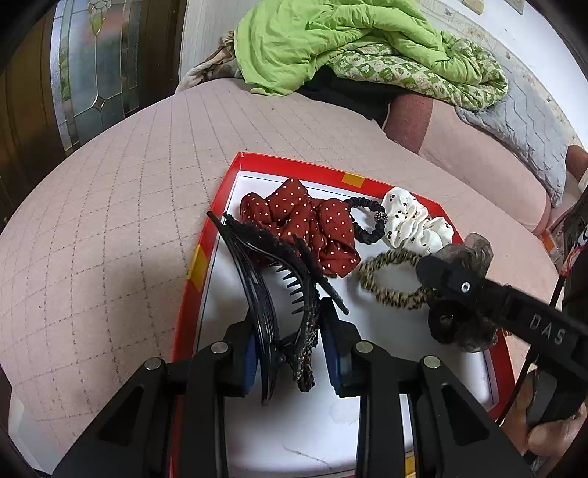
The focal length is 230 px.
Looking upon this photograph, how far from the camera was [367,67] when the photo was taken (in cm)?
42.1

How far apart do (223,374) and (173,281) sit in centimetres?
9.7

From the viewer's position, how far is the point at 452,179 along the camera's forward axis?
0.455m

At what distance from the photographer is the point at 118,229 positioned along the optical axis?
0.154 metres

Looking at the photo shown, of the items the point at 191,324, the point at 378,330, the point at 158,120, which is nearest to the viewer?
the point at 191,324

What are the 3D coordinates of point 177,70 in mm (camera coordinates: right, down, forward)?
(-488, -745, 649)

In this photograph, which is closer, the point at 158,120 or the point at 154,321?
the point at 154,321

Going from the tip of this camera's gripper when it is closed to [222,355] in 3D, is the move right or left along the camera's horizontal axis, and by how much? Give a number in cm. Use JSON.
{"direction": "left", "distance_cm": 2.5}

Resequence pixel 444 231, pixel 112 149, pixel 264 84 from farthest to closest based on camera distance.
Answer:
pixel 264 84 → pixel 112 149 → pixel 444 231

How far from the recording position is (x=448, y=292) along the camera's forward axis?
0.355 ft

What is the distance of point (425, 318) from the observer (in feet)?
0.518

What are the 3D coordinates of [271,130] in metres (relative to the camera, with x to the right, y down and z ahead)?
(-0.035, -0.189, 0.335)

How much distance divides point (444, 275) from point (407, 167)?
0.354 meters

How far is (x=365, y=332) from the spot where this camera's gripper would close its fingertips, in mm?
56

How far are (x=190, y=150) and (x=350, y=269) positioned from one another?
0.243 m

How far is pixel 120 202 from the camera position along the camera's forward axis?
174 mm

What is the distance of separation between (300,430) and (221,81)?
701mm

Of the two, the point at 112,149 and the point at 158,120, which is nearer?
the point at 112,149

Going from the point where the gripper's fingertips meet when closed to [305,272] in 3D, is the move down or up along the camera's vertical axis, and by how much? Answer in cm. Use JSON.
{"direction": "up", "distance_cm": 2.2}

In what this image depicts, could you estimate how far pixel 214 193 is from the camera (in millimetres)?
207

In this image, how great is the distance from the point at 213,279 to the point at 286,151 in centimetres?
22.0

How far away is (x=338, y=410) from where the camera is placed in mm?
105

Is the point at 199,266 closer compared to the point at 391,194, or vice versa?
the point at 199,266

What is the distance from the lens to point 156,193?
0.191m

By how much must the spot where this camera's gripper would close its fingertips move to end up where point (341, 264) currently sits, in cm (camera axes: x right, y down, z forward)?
(3.4, -2.2, 2.2)

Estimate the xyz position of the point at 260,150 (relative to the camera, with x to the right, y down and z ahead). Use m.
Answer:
(-0.043, -0.128, 0.283)

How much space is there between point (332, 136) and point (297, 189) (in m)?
0.274
